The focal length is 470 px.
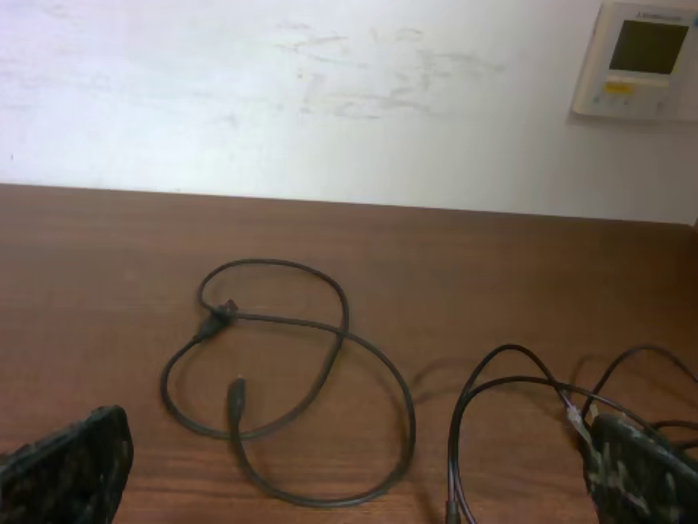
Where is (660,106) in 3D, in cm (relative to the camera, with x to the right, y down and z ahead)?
(39.8, -19.8, 58.5)

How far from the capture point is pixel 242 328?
1.273ft

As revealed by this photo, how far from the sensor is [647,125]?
1.968 ft

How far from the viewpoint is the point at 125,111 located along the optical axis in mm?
562

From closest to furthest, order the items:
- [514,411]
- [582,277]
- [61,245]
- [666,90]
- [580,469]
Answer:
[580,469]
[514,411]
[61,245]
[582,277]
[666,90]

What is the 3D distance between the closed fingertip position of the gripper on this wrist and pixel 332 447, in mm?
216

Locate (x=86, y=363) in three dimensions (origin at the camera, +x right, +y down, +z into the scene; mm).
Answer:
(-187, 72, 341)

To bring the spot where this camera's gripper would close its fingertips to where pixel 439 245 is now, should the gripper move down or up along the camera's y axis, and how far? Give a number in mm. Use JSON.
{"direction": "up", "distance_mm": 54}

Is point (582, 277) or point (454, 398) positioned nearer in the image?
point (454, 398)

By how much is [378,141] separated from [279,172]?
0.433ft

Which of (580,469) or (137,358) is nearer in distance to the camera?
(580,469)

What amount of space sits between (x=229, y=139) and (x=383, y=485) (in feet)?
1.482

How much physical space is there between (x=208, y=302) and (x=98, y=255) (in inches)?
5.48

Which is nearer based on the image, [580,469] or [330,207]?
[580,469]

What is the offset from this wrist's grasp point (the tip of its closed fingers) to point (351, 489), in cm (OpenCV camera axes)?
(-0.1, 9.6, 17.5)

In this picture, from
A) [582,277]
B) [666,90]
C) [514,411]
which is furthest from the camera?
[666,90]

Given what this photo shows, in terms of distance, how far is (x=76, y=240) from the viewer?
1.607ft

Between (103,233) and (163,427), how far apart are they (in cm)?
28.7

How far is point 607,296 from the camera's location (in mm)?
480

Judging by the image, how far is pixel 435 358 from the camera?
0.373 meters

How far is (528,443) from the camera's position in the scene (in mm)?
308

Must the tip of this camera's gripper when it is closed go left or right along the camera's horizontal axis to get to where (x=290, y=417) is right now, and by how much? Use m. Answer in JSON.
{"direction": "left", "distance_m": 0.041}

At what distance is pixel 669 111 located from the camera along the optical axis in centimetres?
58.8

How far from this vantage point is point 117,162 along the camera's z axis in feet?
1.942

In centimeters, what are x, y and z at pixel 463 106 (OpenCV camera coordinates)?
(14.2, -19.2, 57.8)

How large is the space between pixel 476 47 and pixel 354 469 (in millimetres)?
480

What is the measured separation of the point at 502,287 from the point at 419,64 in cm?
27.8
